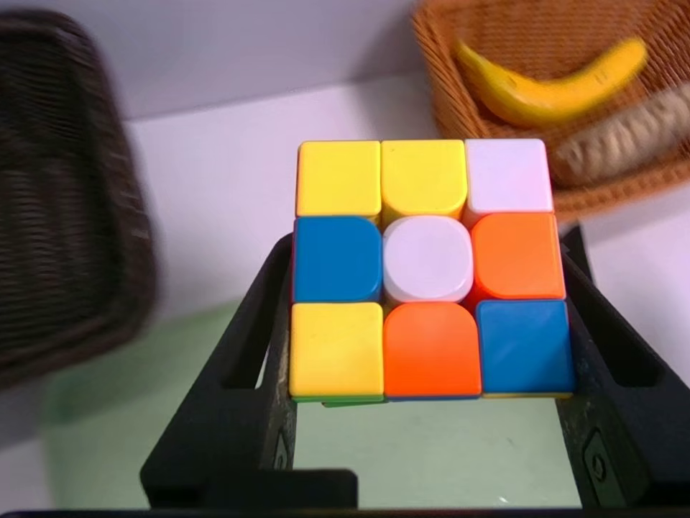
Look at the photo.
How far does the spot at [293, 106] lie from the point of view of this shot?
About 39.5 cm
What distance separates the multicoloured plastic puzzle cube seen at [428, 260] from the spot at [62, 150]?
About 32.1 cm
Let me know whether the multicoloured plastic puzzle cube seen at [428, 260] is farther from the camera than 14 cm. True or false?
False
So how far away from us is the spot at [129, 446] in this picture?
About 28.7 cm
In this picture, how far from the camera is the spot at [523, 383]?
About 9.0 cm
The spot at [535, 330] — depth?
About 9.2 cm
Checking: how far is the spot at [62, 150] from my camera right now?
About 32.8 cm
